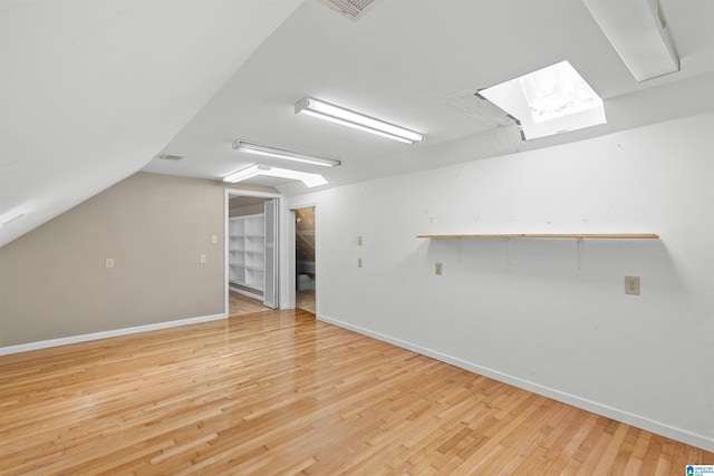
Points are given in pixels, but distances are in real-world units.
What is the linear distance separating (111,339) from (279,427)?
3.40 metres

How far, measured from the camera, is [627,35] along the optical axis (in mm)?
1443

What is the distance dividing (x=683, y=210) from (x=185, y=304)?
576 centimetres

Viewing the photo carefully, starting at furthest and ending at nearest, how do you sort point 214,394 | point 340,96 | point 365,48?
point 214,394, point 340,96, point 365,48

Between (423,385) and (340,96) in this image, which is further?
(423,385)

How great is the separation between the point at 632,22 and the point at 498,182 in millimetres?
1808

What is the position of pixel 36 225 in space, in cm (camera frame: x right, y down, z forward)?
(-367, -14, 368)

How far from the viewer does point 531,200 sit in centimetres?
288

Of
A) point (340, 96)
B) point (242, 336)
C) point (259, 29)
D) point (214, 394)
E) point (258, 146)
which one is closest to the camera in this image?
point (259, 29)

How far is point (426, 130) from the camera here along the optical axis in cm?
292

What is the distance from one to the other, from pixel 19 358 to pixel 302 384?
11.1ft

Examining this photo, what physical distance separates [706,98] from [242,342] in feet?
15.7

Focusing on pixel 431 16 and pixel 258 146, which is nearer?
pixel 431 16

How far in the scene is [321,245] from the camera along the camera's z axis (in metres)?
5.39

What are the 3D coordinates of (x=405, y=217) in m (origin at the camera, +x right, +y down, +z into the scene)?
(0.61, -0.25, 4.01)

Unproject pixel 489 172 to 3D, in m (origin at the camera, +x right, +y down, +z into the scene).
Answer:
(1.31, -0.65, 3.18)

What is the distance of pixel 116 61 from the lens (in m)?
0.92

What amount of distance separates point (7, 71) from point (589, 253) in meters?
3.21

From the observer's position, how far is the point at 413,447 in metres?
2.08

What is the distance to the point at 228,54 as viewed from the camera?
1439 mm

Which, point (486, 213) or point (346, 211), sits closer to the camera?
point (486, 213)

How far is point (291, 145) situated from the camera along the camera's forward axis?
11.0 feet

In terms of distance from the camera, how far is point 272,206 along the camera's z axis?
20.1 feet
